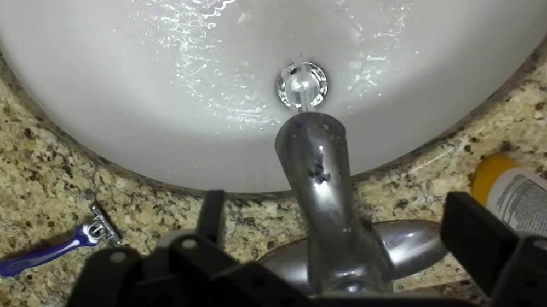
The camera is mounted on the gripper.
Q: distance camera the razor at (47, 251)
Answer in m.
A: About 0.311 metres
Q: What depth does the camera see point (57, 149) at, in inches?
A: About 11.9 inches
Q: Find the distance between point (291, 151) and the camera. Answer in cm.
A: About 22.7 centimetres
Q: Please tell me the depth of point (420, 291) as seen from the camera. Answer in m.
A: About 0.323 metres
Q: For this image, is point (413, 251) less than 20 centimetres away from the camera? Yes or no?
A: No
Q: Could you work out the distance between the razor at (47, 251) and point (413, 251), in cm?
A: About 28.1 centimetres
